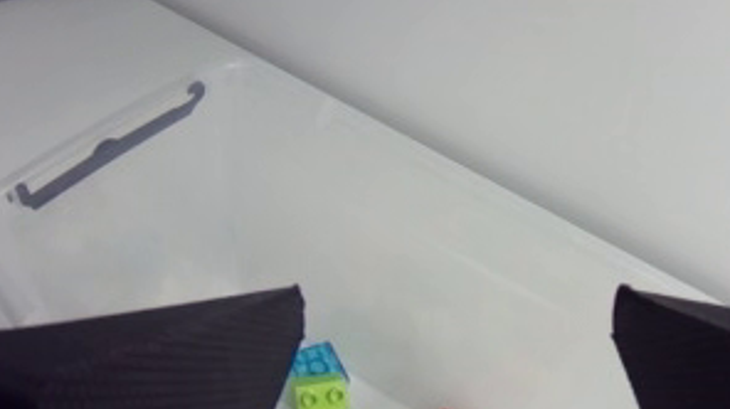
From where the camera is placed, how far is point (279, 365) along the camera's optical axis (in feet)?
0.330

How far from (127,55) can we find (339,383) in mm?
471

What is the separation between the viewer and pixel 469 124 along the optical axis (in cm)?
54.7

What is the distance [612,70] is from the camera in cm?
43.5

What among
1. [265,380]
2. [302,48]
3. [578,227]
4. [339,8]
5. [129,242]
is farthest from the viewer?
[302,48]

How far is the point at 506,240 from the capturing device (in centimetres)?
26.1

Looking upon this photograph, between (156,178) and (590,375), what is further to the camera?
(156,178)

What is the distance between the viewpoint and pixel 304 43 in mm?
612

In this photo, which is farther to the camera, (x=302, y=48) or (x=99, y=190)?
(x=302, y=48)

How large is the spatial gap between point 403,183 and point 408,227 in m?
0.025

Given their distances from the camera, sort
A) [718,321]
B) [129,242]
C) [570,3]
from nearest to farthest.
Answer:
1. [718,321]
2. [129,242]
3. [570,3]

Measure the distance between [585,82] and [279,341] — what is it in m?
0.432

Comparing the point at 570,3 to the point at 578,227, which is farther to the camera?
the point at 578,227

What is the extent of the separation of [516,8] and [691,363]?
43.8 centimetres

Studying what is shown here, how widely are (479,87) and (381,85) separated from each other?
0.370ft

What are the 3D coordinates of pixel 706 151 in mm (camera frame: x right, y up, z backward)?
(295, 43, -421)

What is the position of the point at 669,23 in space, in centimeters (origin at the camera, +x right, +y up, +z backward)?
(24.1, 14.5, -38.5)

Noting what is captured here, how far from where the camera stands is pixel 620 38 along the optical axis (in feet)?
1.368

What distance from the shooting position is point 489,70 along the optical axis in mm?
504

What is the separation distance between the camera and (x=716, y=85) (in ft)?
1.271

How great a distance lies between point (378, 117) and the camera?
607 millimetres

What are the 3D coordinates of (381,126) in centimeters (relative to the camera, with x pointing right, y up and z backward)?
(1.6, 8.2, -59.0)

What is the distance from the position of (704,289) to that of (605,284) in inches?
13.43
